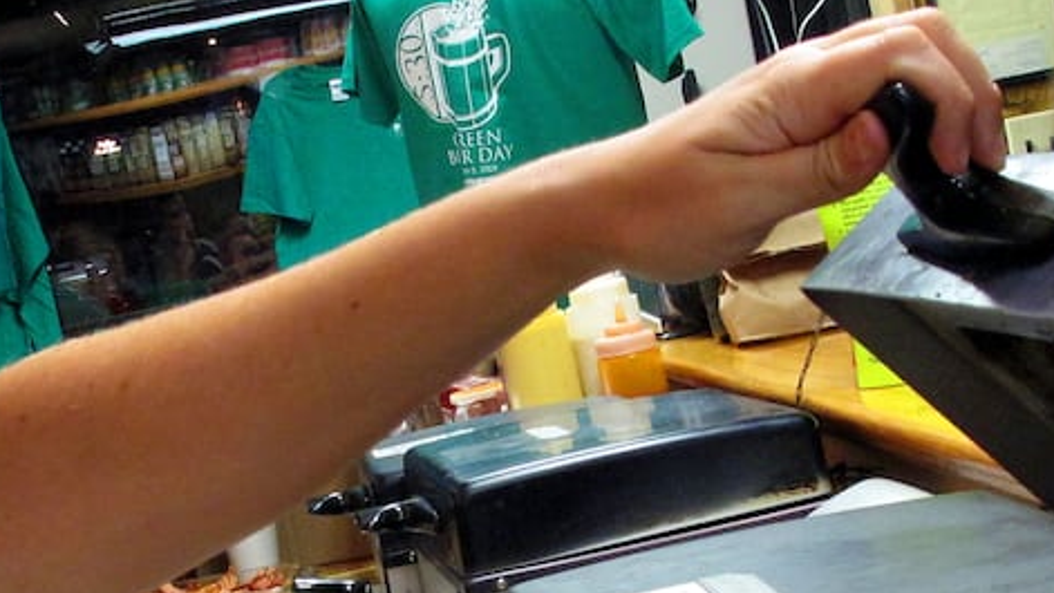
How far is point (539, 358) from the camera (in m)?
4.25
